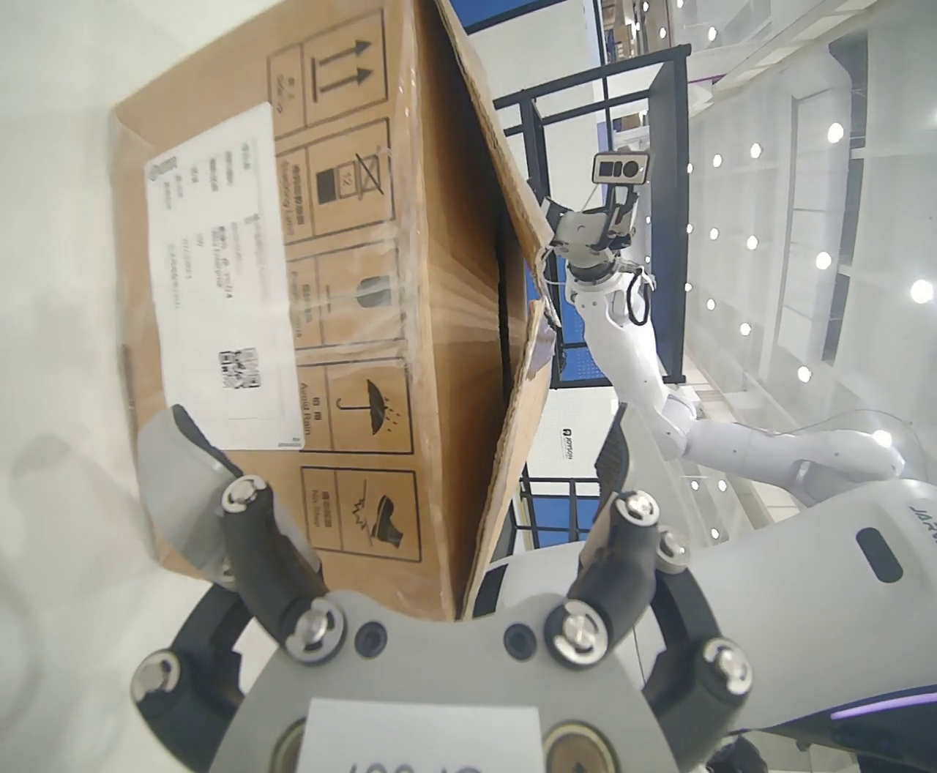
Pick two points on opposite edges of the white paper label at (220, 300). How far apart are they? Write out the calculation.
Actual span ≈ 13.6 cm
Edges: (205, 132), (235, 448)
Span in pixels = sqrt((235 - 205)^2 + (448 - 132)^2) = 317 px
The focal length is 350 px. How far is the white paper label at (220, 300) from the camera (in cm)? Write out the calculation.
Depth = focal length * actual span / span in pixels = 350 * 13.6 / 317 = 15.0 cm
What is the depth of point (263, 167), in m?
0.13
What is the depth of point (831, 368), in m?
4.71
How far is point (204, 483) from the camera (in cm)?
8.0
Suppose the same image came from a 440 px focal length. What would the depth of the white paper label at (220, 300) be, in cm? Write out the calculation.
Depth = focal length * actual span / span in pixels = 440 * 13.6 / 317 = 18.9 cm
